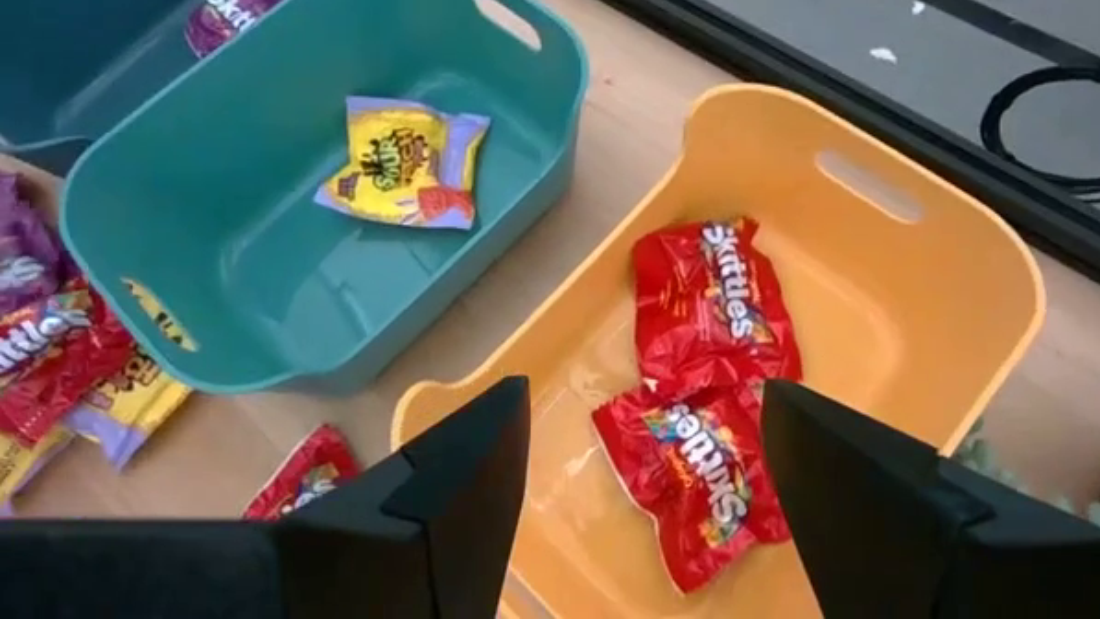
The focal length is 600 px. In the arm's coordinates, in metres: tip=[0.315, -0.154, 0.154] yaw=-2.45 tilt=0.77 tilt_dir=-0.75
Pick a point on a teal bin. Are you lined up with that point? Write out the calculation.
Teal bin: pixel (187, 233)
Where the gripper would land if lowered straight down: (657, 477)
Gap right in the image ≈ -0.222 m
Gap up in the image ≈ 0.113 m
Image right, in the arm's axes = (cos(yaw), sin(yaw)) = (cos(-2.45), sin(-2.45)) = (-0.770, -0.638)
Image up, in the arm's axes = (-sin(yaw), cos(yaw)) = (0.638, -0.770)
Move = gap right * image right + gap up * image up = -0.222 * (-0.770, -0.638) + 0.113 * (0.638, -0.770) = (0.243, 0.055) m
New position = tip + move = (0.315, -0.154) + (0.243, 0.055) = (0.558, -0.099) m
Distance to move = sqrt(0.243^2 + 0.055^2) = 0.249 m
Lined up (within 0.02 m)? 0.249 >= 0.02, so no
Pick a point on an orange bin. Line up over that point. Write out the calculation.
Orange bin: pixel (959, 306)
Where the gripper would land if lowered straight down: (657, 477)
Gap right in the image ≈ 0.118 m
Gap up in the image ≈ 0.058 m
Image right, in the arm's axes = (cos(yaw), sin(yaw)) = (cos(-2.45), sin(-2.45)) = (-0.770, -0.638)
Image up, in the arm's axes = (-sin(yaw), cos(yaw)) = (0.638, -0.770)
Move = gap right * image right + gap up * image up = 0.118 * (-0.770, -0.638) + 0.058 * (0.638, -0.770) = (-0.054, -0.120) m
New position = tip + move = (0.315, -0.154) + (-0.054, -0.120) = (0.261, -0.274) m
Distance to move = sqrt((-0.054)^2 + (-0.120)^2) = 0.132 m
Lined up to begin with (within 0.02 m)? 0.132 >= 0.02, so no
